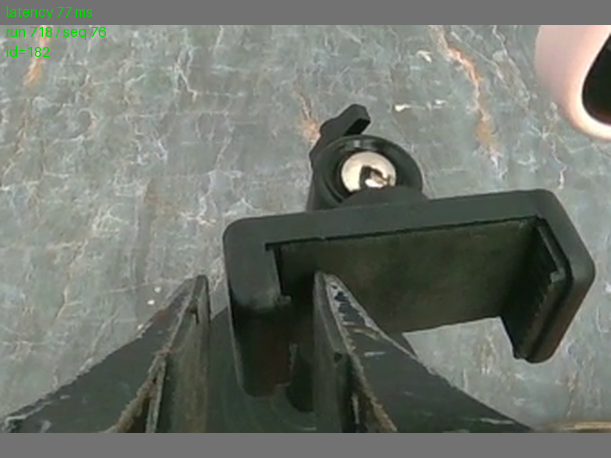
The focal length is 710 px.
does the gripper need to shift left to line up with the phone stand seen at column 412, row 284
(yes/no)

No

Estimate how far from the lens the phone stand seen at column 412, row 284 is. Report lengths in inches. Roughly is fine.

6

